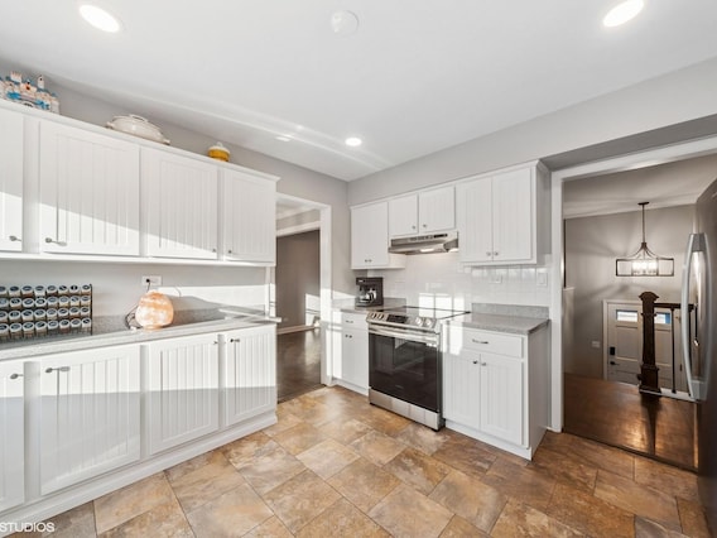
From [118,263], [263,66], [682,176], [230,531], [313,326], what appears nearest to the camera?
[230,531]

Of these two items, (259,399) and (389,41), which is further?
(259,399)

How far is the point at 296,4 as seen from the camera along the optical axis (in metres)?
1.41

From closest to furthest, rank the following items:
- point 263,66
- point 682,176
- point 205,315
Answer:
1. point 263,66
2. point 205,315
3. point 682,176

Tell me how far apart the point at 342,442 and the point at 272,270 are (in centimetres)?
177

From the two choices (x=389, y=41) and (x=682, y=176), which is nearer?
(x=389, y=41)

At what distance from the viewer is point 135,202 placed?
6.63 feet

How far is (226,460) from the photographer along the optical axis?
214cm

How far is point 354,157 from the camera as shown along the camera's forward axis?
3.18 m

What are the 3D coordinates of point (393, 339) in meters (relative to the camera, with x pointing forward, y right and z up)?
(2.90, 0.34, -0.69)

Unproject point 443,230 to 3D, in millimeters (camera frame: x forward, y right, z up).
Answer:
(2983, 860, 392)

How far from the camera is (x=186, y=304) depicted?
2.51m

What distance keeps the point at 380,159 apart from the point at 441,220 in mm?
977

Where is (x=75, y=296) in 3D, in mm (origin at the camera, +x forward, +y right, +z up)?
(1947, -1907, -181)

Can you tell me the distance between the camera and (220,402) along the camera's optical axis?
2.29 metres

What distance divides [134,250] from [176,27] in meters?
1.37

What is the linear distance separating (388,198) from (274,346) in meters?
2.08

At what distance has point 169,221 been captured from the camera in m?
2.18

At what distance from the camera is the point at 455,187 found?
2911 mm

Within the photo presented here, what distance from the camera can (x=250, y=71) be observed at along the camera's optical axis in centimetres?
186

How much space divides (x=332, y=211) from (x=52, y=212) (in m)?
2.55

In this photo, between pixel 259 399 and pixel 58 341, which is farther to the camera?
pixel 259 399

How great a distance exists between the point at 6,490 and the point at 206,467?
38.0 inches
